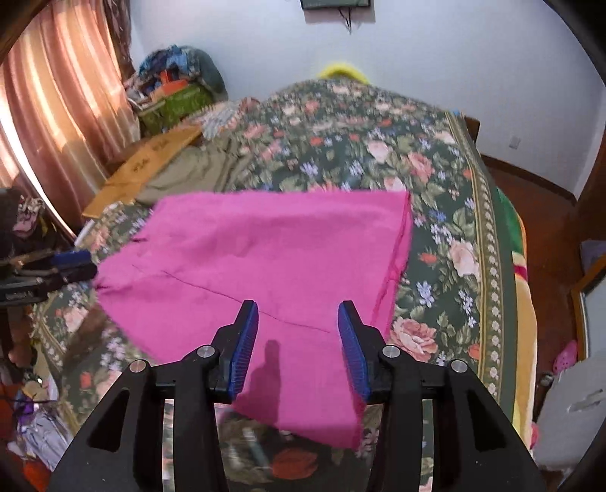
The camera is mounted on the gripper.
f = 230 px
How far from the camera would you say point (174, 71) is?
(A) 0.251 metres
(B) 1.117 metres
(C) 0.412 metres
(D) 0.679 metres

(B)

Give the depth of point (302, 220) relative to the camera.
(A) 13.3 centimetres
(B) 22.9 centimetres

(B)

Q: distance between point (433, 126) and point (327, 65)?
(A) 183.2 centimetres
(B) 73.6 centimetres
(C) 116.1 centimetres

(C)

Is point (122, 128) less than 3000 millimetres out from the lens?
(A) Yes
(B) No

(A)

